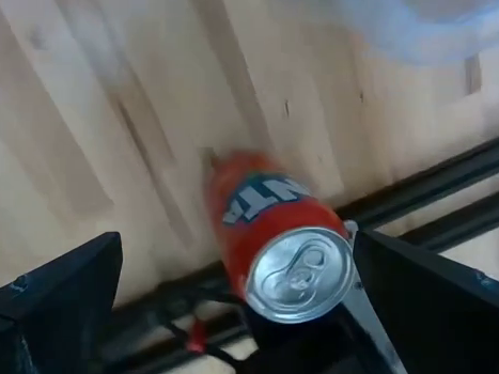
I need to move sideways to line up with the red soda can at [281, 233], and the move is 20 millimeters right.
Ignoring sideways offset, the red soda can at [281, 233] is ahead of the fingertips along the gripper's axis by 45 millimeters.
